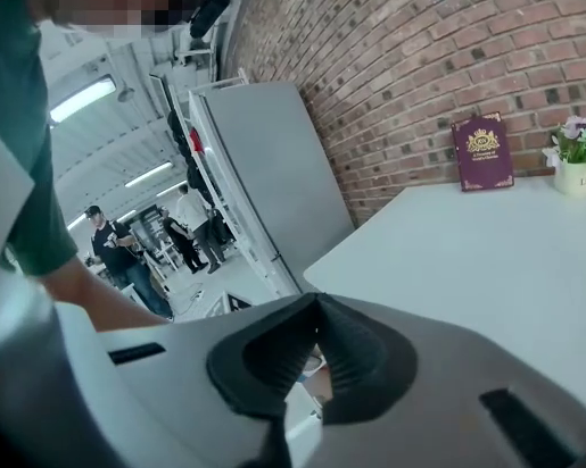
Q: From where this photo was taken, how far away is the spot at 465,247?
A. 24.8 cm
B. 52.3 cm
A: A
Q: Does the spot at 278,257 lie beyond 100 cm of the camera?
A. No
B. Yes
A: A
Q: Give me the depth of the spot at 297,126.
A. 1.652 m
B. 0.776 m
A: B
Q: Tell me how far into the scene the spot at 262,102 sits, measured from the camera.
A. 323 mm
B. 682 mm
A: B
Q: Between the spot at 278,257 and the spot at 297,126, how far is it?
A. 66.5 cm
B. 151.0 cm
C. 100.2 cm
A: A
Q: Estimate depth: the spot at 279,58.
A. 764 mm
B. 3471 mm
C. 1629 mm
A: A
